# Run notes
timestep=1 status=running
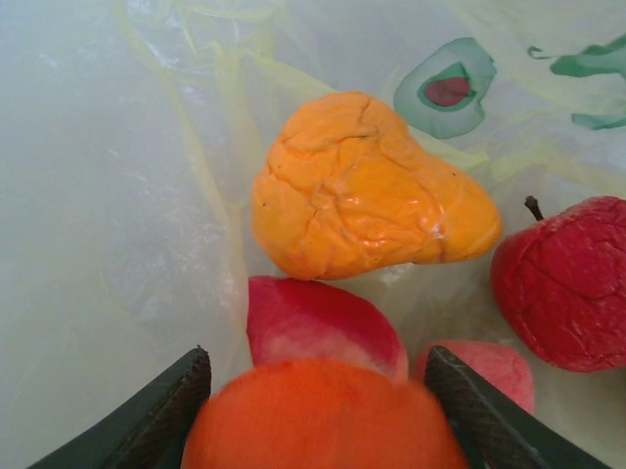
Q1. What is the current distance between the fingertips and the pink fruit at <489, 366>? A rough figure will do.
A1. 67 mm.

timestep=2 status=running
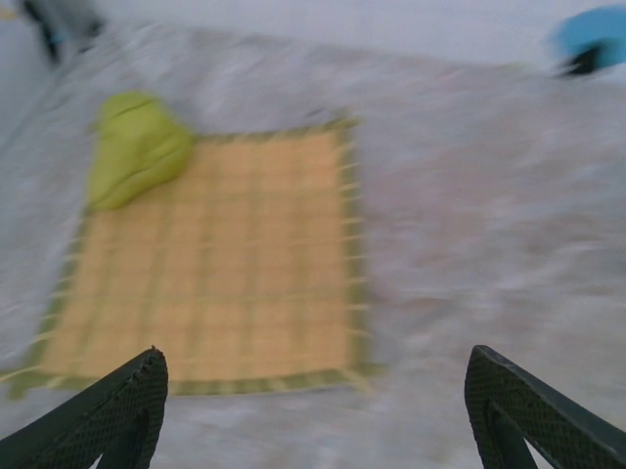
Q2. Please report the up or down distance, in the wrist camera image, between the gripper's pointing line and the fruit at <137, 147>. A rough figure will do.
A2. Up: 7 mm.

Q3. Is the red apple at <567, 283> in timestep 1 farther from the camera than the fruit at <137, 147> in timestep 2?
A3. No.

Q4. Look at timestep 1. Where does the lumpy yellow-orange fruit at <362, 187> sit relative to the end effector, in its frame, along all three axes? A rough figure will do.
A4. Right: 13 mm / up: 34 mm / forward: 36 mm.

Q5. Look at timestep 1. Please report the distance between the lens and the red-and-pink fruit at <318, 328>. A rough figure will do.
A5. 117 mm.

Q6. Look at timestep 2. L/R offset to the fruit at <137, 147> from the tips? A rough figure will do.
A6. Left: 122 mm.

